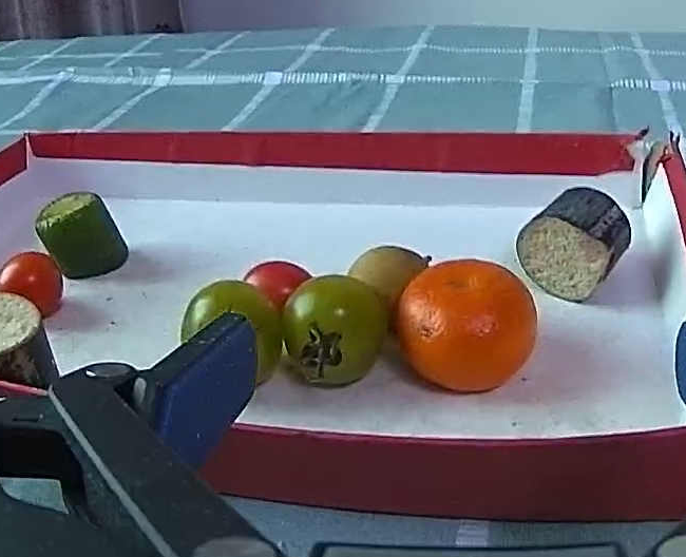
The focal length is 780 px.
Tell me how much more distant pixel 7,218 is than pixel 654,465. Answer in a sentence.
It's 20.1 centimetres deeper.
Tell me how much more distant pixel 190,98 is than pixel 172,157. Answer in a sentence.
It's 15.6 centimetres deeper.
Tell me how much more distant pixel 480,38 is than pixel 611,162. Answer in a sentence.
It's 30.0 centimetres deeper.
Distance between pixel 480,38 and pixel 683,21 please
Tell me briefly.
About 55.6 centimetres.
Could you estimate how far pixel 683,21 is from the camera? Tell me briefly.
About 101.2 centimetres from the camera.
